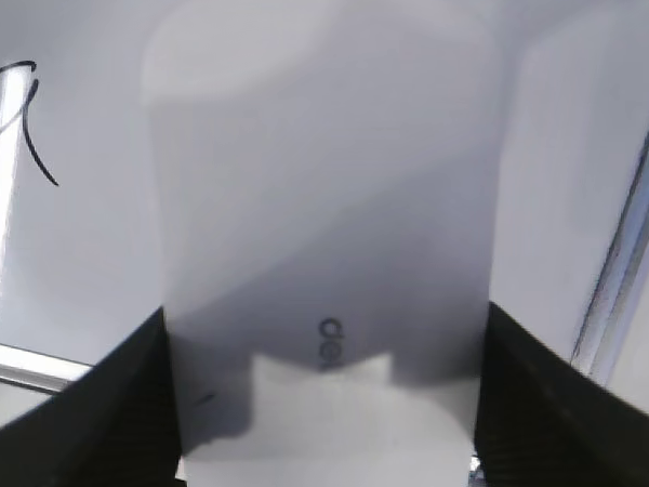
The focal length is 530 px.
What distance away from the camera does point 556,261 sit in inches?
9.56

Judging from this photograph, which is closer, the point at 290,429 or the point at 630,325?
the point at 290,429

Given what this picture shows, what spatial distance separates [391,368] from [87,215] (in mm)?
201

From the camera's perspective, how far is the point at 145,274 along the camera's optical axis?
10.16 inches

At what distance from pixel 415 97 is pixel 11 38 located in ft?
0.754

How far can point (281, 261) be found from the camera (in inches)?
3.63

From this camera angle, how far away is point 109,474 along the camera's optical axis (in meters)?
0.074

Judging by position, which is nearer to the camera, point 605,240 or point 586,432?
point 586,432

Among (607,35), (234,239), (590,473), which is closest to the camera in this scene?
(590,473)

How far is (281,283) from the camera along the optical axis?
9.4 cm

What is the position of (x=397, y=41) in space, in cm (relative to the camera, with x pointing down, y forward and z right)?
(-3.1, 8.1, 1.1)

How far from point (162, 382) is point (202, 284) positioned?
19 mm

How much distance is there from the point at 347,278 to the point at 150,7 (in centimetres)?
19.6

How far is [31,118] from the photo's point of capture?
0.246m

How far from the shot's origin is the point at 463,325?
0.099 meters

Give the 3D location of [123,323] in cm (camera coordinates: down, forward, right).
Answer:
(3.8, 26.3, -9.7)

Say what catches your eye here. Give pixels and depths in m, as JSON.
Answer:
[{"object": "eraser", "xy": [326, 186], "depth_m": 0.088}]

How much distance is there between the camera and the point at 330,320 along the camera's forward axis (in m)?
0.096
